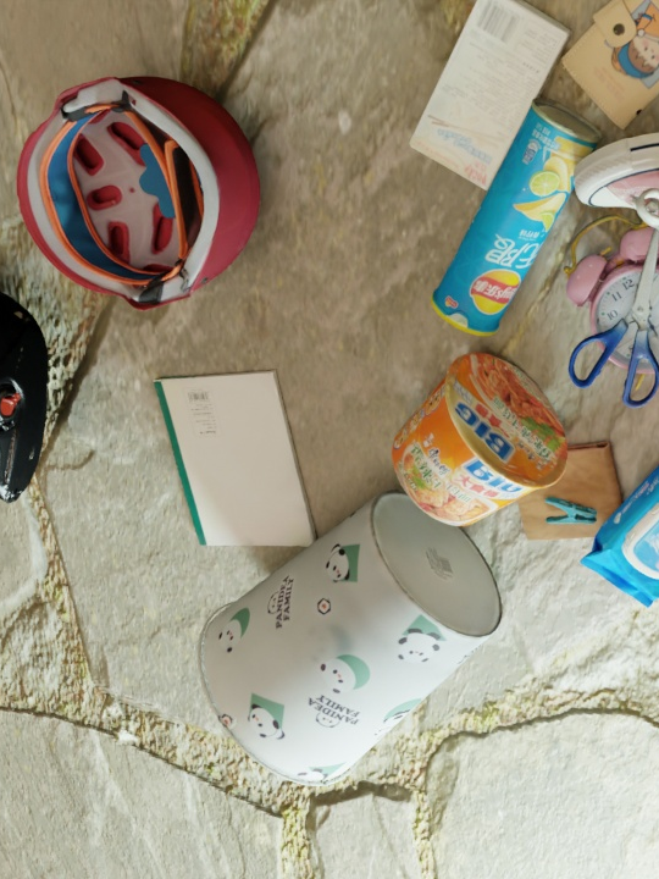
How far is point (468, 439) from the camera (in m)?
1.032
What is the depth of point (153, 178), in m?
0.991
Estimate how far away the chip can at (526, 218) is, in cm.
101.6
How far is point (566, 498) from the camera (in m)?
1.139
